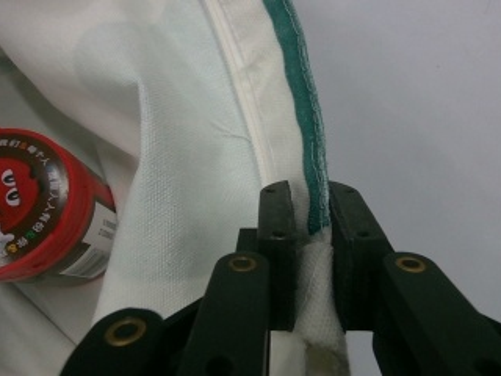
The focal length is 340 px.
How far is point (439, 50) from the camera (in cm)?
26.4
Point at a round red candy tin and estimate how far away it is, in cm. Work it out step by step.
Location: (33, 218)
Opposite edges: (32, 132), (32, 278)
Apparent size = 278 − 132 = 146 px
Physical size ≈ 6.1 cm
Depth = focal length × physical size ÷ apparent size = 340 × 6.1 ÷ 146 = 14.2 cm
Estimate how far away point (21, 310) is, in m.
0.182
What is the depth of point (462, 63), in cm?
26.1
